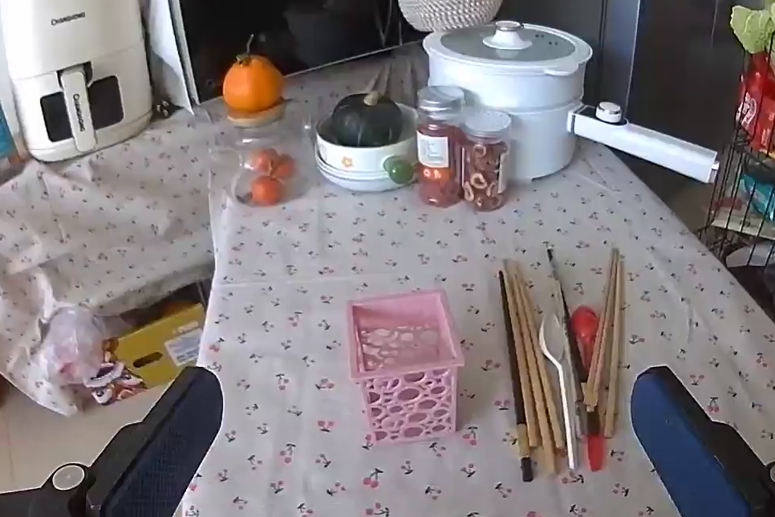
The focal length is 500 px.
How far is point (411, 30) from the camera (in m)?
0.836
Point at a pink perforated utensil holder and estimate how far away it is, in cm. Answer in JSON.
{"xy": [402, 341], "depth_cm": 39.7}
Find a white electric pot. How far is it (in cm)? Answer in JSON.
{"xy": [526, 73], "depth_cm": 57.0}
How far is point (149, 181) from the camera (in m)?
0.685
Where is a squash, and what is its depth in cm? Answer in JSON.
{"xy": [366, 120], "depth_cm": 64.5}
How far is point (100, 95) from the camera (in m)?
0.588
